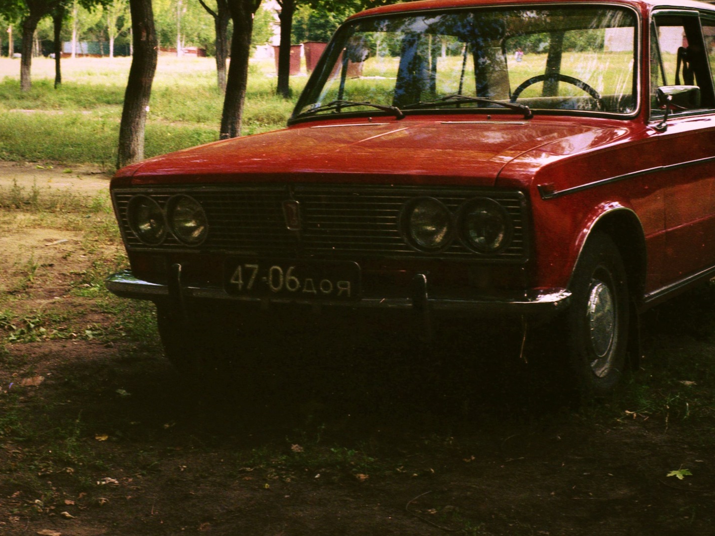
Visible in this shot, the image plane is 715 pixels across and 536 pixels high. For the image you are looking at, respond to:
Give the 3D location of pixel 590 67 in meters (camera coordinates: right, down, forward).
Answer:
(1.09, -0.94, 4.78)

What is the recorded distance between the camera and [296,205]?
3.99m

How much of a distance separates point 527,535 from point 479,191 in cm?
121

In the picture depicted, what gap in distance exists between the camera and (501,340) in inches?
160

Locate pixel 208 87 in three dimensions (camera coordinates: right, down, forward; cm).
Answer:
(-503, -613, 3500)

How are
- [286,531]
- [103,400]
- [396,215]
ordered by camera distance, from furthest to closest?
1. [103,400]
2. [396,215]
3. [286,531]

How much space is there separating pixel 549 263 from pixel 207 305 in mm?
1408

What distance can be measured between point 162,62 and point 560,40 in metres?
72.2

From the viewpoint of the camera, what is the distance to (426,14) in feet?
17.4

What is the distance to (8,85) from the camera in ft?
122

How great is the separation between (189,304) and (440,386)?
4.19ft

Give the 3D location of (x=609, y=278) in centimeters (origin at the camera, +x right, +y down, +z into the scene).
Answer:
(106, 5, 430)

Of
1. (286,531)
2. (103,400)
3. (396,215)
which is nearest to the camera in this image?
(286,531)

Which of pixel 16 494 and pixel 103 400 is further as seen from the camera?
pixel 103 400

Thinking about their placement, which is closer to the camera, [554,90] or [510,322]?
[510,322]

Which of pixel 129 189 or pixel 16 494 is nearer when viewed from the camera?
pixel 16 494

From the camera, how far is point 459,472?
12.2 ft

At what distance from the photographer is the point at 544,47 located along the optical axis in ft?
16.0

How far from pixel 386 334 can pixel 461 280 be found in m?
0.47

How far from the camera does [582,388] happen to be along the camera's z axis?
165 inches

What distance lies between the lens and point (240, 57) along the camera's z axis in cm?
1419

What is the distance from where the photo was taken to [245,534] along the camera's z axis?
325 cm

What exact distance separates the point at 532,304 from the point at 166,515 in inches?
57.4
